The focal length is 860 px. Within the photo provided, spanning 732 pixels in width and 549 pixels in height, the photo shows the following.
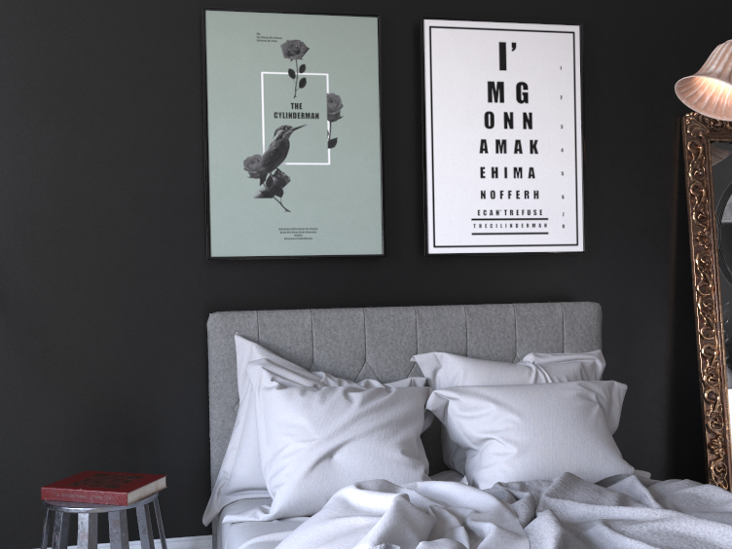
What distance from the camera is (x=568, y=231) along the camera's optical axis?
13.3 ft

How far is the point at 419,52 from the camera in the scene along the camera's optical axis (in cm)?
395

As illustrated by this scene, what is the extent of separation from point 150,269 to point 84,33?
1024mm

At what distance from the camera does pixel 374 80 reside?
12.6 ft

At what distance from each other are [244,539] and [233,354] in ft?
3.08

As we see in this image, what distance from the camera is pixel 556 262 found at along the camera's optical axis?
4.10 metres

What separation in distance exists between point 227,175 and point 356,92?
0.68 meters

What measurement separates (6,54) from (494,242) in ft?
7.40

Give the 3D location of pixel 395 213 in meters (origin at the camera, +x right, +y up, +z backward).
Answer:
(0.13, 0.27, -3.92)

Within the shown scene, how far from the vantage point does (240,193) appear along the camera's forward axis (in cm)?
370

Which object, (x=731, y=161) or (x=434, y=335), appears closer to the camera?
(x=434, y=335)

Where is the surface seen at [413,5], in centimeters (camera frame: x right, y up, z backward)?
(21, 122, -395)

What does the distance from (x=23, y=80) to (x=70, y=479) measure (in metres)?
1.65

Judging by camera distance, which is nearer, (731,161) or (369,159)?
(369,159)

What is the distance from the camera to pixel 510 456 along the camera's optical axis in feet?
10.5

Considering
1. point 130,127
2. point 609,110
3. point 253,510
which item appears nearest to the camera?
point 253,510

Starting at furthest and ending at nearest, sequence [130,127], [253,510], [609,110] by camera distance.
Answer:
[609,110]
[130,127]
[253,510]

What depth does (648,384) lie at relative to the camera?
4212 mm

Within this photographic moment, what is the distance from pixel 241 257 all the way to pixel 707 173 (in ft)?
7.42

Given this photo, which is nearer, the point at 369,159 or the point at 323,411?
the point at 323,411

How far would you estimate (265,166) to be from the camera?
3723 mm

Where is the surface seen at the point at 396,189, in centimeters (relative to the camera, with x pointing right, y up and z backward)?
(14, 38, -392)

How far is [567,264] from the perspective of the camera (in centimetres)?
412
